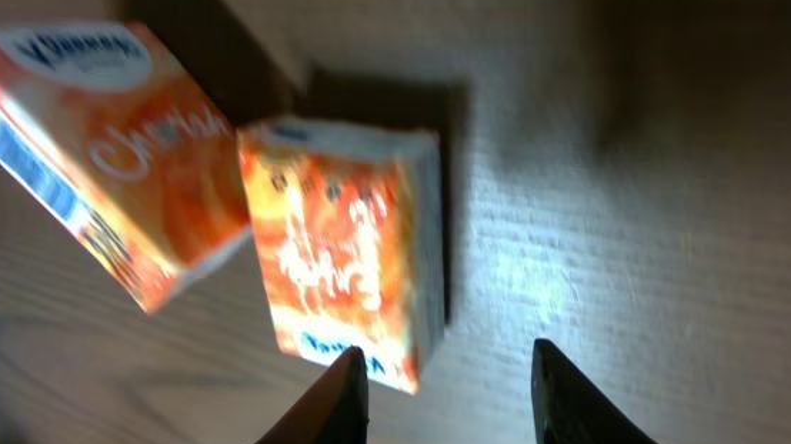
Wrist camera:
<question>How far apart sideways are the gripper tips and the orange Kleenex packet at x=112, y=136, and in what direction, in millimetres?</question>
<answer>That's 82 millimetres left.</answer>
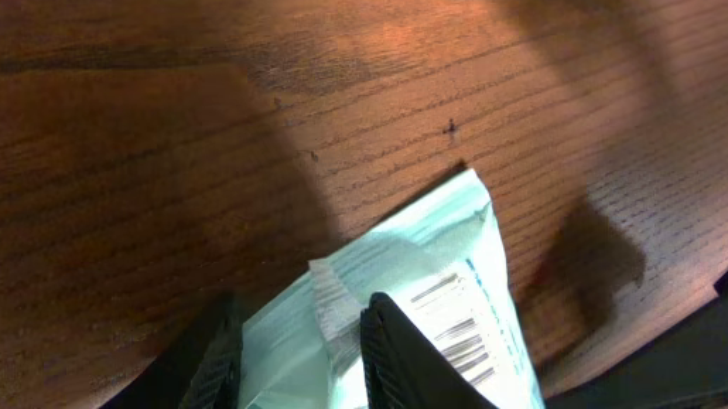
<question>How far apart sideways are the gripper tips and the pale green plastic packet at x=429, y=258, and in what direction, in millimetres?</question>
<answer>That's 32 millimetres right.</answer>
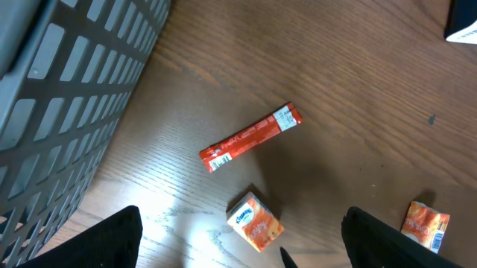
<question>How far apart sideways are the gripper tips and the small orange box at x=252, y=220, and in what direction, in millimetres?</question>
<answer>That's 18 millimetres right.</answer>
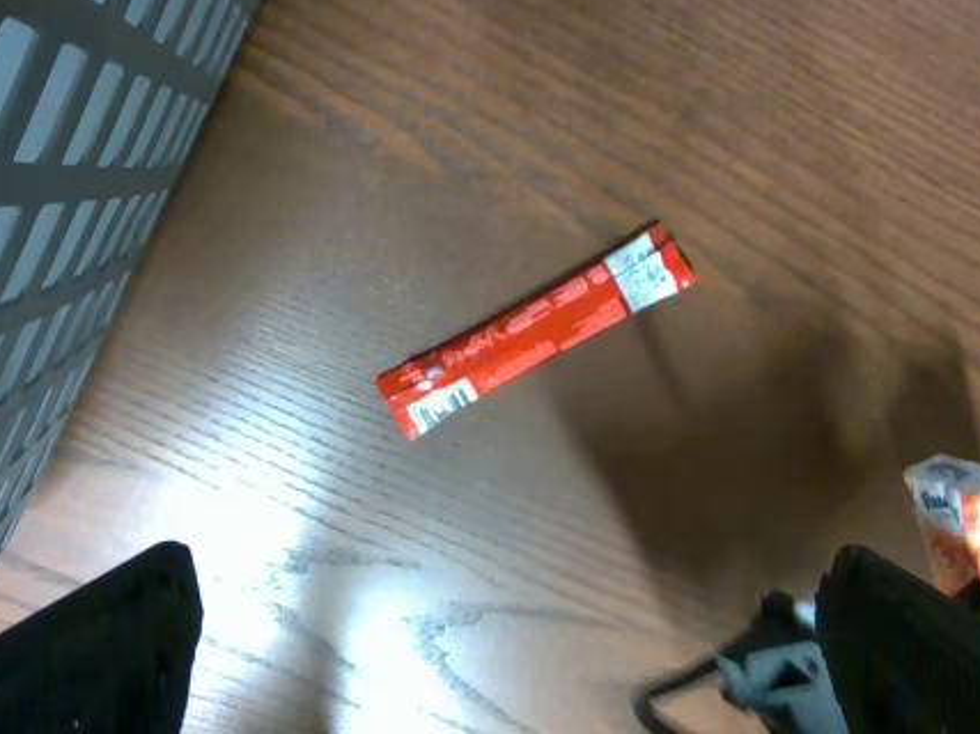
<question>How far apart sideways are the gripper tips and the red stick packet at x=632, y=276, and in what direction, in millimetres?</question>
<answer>That's 62 millimetres right.</answer>
